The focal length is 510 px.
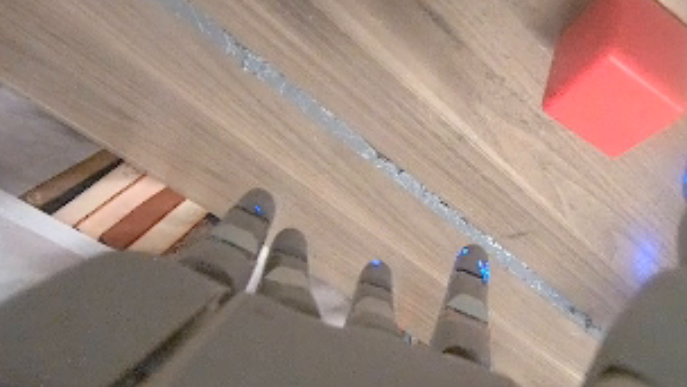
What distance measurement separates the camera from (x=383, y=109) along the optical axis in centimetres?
30.4

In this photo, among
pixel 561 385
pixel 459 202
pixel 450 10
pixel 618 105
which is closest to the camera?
pixel 618 105

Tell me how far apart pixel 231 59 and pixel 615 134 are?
0.759 feet

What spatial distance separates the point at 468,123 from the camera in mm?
281

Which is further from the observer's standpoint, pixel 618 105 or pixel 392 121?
pixel 392 121

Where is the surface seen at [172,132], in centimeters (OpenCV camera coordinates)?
(-12.8, -4.4, 44.0)

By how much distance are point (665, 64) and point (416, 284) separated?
0.360 metres

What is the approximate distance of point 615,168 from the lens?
10.14 inches

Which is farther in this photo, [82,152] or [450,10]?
[82,152]

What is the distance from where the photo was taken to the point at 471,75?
0.252m

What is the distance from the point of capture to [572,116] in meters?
0.187

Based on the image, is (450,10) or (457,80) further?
(457,80)

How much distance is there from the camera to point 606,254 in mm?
323

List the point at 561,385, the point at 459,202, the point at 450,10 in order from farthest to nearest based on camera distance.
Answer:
the point at 561,385
the point at 459,202
the point at 450,10

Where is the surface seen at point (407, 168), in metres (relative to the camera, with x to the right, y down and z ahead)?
(0.047, -0.016, 0.344)

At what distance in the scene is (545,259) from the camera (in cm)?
36.1

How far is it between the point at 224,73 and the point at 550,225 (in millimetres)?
232

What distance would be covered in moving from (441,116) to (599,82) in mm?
123

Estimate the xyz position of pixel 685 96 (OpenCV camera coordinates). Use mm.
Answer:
(122, -32, 160)

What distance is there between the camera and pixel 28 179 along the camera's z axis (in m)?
0.491

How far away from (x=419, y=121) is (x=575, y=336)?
0.286 m

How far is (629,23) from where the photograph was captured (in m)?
0.165

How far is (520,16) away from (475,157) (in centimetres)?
10.3
